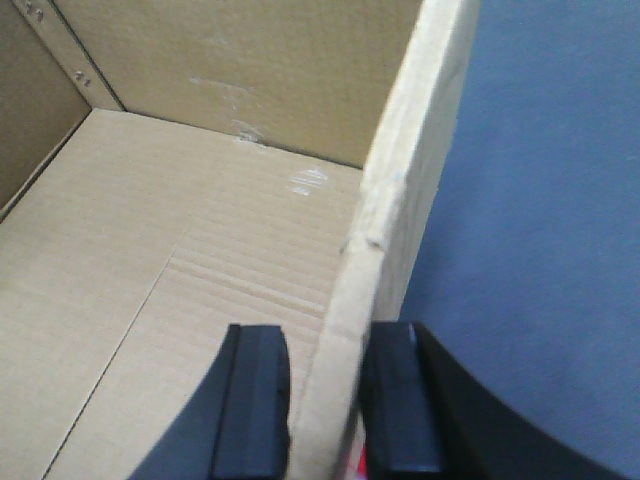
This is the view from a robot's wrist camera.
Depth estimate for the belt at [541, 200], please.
Estimated at 505mm.
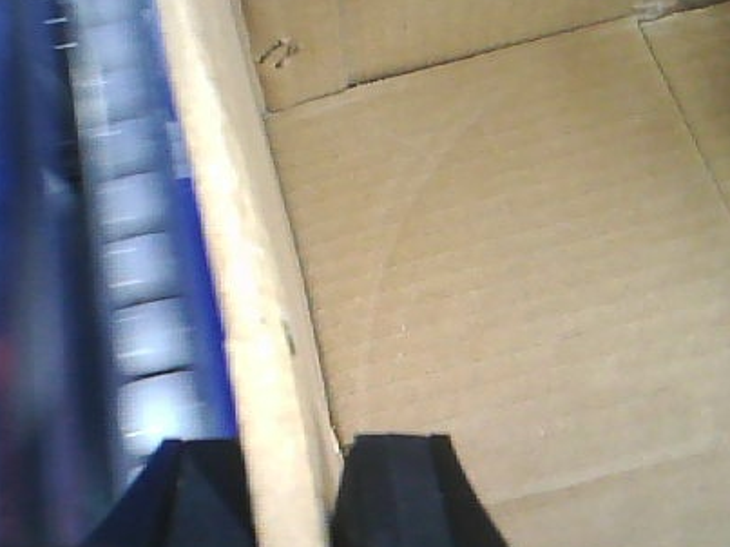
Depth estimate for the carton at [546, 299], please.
Estimated at 309mm.
